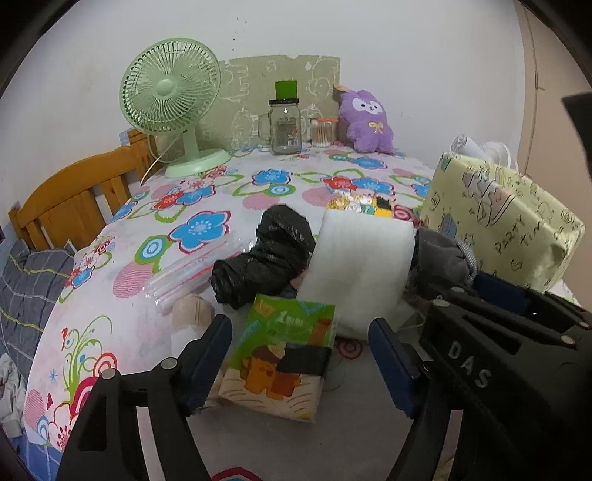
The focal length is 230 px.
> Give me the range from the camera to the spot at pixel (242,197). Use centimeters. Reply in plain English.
In camera coordinates, the spot at pixel (242,197) has a depth of 32.8 centimeters.
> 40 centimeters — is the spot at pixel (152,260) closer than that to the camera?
Yes.
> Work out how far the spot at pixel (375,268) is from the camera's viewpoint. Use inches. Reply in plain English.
Looking through the camera, the spot at pixel (375,268) is about 5.9 inches away.
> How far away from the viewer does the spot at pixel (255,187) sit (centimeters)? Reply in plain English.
Relative to the camera, the spot at pixel (255,187) sits at a depth of 35.3 centimeters.
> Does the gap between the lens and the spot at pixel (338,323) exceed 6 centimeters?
Yes.
